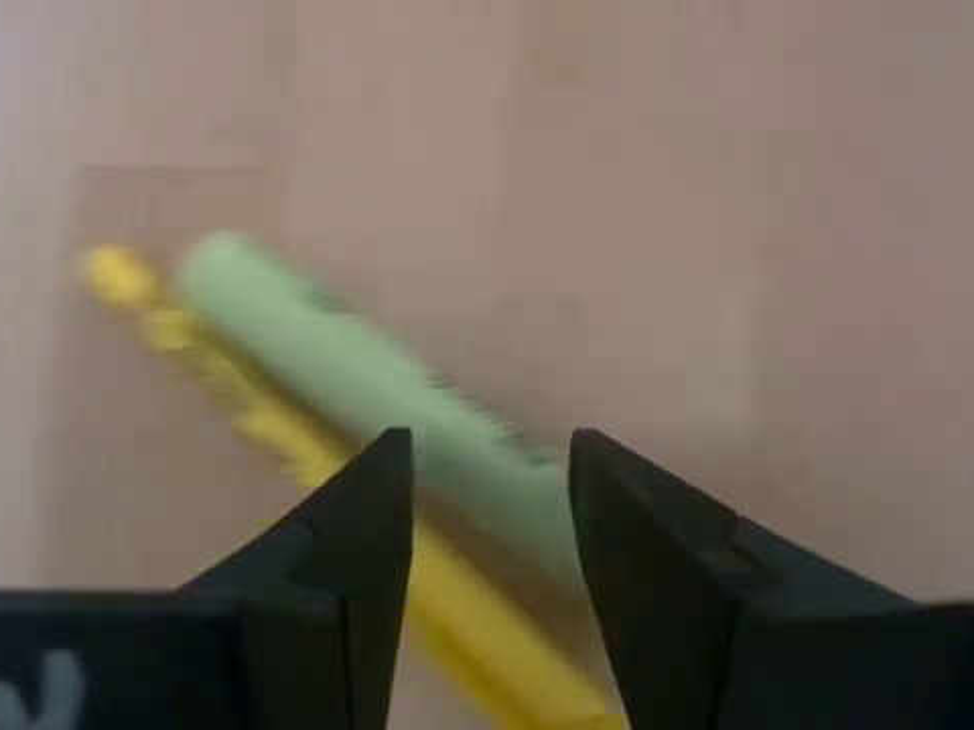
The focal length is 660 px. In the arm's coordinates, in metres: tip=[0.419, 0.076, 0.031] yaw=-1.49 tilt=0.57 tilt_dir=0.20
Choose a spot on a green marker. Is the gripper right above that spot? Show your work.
Green marker: at (366, 396)
Spot straight below the gripper: (487, 480)
Error right in the image ≈ -0.021 m
Error up in the image ≈ 0.015 m
Image right, in the arm's axes = (cos(yaw), sin(yaw)) = (cos(-1.49), sin(-1.49)) = (0.081, -0.997)
Image up, in the arm's axes = (-sin(yaw), cos(yaw)) = (0.997, 0.081)
Move = error right * image right + error up * image up = -0.021 * (0.081, -0.997) + 0.015 * (0.997, 0.081) = (0.013, 0.022) m
Goal = tip + move = (0.419, 0.076) + (0.013, 0.022) = (0.432, 0.098) m
Length of the move = sqrt(0.013^2 + 0.022^2) = 0.026 m
Lined up (within 0.02 m)? 0.026 >= 0.02, so no
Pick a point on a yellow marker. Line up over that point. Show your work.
Yellow marker: at (447, 619)
Spot straight below the gripper: (487, 480)
Error right in the image ≈ -0.007 m
Error up in the image ≈ -0.024 m
Image right, in the arm's axes = (cos(yaw), sin(yaw)) = (cos(-1.49), sin(-1.49)) = (0.081, -0.997)
Image up, in the arm's axes = (-sin(yaw), cos(yaw)) = (0.997, 0.081)
Move = error right * image right + error up * image up = -0.007 * (0.081, -0.997) + (-0.024) * (0.997, 0.081) = (-0.024, 0.005) m
Goal = tip + move = (0.419, 0.076) + (-0.024, 0.005) = (0.395, 0.081) m
Length of the move = sqrt((-0.024)^2 + 0.005^2) = 0.025 m
Lined up to begin with (within 0.02 m)? 0.025 >= 0.02, so no
